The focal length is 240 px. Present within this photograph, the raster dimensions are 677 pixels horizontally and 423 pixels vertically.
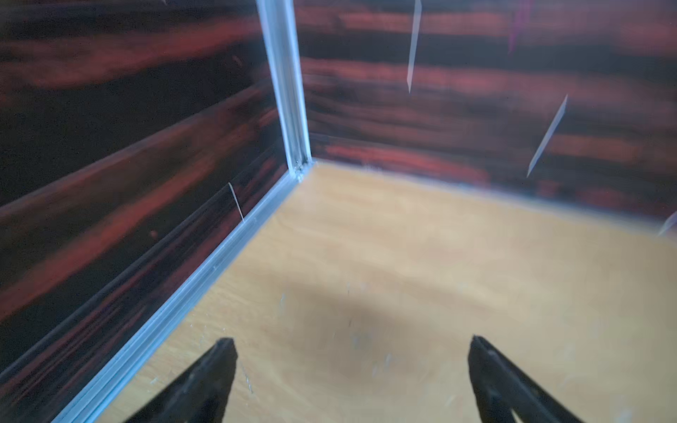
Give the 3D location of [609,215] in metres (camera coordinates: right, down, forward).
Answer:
(0.439, 0.001, 0.396)

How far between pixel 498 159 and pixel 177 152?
19.43 inches

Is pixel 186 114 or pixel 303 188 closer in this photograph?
pixel 186 114

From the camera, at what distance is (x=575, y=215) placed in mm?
404

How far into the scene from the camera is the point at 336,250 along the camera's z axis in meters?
0.354

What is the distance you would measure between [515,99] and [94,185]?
0.532 meters

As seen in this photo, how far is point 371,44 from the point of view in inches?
14.30

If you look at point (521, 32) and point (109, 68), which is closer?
point (109, 68)

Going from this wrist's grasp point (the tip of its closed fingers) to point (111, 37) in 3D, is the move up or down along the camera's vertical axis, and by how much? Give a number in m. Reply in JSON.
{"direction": "up", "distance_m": 0.211}

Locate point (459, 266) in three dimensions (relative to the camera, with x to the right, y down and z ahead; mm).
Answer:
(157, 68, 330)

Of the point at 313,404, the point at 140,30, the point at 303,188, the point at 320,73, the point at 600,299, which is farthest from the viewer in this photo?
the point at 303,188

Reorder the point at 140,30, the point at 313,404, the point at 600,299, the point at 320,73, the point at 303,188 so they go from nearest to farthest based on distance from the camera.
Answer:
the point at 313,404 < the point at 140,30 < the point at 600,299 < the point at 320,73 < the point at 303,188

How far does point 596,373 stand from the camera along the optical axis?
0.781 feet

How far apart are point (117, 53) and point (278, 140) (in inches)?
11.18

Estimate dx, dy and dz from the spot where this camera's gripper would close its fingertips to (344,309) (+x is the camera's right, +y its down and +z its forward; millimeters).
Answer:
(-3, 58, 193)

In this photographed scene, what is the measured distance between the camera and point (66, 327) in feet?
0.823

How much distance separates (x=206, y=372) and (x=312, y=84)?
1.464ft

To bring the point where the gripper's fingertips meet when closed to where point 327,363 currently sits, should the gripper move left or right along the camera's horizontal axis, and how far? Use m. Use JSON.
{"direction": "left", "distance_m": 0.021}

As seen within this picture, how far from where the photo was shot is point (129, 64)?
0.248m

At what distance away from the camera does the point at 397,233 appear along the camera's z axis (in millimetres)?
376

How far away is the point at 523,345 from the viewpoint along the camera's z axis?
0.257 metres

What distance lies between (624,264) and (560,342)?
7.20 inches

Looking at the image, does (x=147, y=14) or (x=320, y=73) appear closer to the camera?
(x=147, y=14)

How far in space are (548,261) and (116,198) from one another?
55.4 centimetres

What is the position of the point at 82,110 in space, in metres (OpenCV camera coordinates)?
(-0.247, -0.091, 0.221)

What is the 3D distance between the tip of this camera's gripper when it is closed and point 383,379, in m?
0.180

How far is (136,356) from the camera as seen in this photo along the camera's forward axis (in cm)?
26.4
